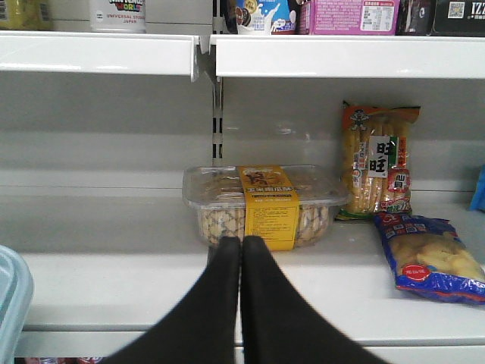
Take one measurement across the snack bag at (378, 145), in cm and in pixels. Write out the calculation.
Physical size ~ 17.9 cm
Edges: (375, 212), (381, 107)
Apparent size = sqrt((381 - 375)**2 + (212 - 107)**2) = 105 px
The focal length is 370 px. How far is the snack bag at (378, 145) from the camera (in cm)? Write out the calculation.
Depth = focal length * physical size / apparent size = 370 * 17.9 / 105 = 63.1 cm
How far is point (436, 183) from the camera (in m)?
0.730
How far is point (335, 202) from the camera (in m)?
0.520
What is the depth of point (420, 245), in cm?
50.3
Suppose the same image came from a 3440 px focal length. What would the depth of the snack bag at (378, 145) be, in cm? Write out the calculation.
Depth = focal length * physical size / apparent size = 3440 * 17.9 / 105 = 586.4 cm
